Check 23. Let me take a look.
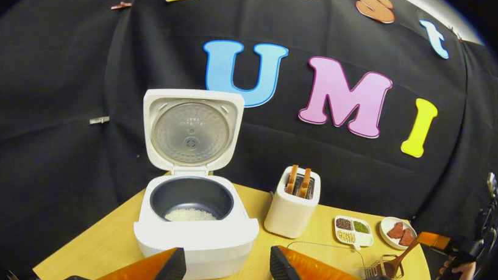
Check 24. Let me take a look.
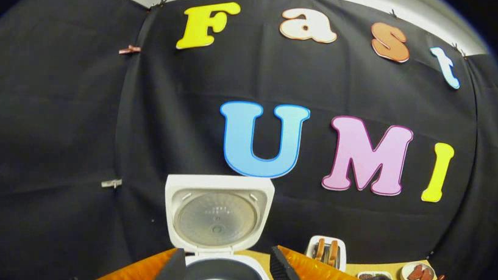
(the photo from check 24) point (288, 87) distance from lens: 27 in
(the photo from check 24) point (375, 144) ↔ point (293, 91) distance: 15 in
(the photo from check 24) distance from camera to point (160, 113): 29 in
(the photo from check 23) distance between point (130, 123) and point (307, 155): 31 in
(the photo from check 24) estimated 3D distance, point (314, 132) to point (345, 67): 13 in
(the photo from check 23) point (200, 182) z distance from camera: 19 in
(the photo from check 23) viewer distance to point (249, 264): 15 in
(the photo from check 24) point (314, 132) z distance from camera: 26 in
